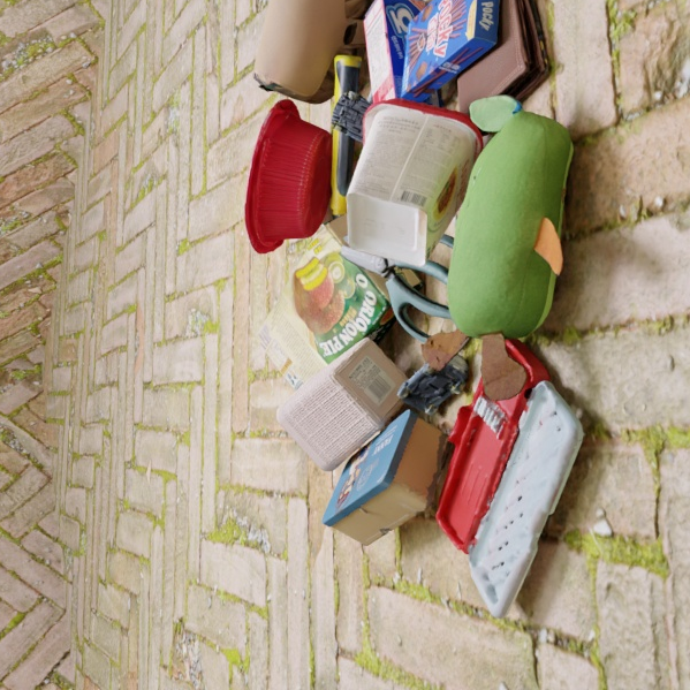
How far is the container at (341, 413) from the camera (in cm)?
111.3
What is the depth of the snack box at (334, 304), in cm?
118.2
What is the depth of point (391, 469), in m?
1.021
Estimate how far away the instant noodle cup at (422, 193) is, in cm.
97.6
